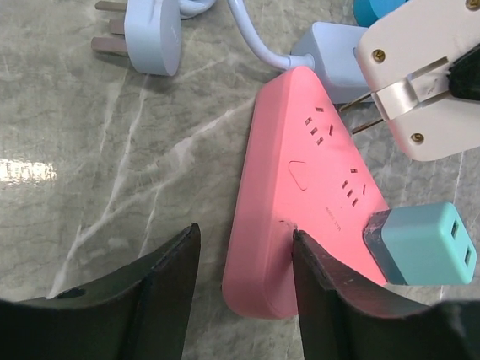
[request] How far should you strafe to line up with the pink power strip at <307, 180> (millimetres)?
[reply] right by 30 mm
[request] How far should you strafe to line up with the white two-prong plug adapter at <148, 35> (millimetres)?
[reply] left by 41 mm
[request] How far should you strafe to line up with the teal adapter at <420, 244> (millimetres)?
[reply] right by 88 mm
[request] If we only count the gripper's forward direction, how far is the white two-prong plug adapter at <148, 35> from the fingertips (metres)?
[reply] 0.055 m
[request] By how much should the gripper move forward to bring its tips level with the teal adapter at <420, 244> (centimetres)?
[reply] 0.7 cm
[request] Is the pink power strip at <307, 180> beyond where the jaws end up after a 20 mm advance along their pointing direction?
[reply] yes
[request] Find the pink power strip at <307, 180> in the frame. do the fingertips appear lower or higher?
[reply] lower
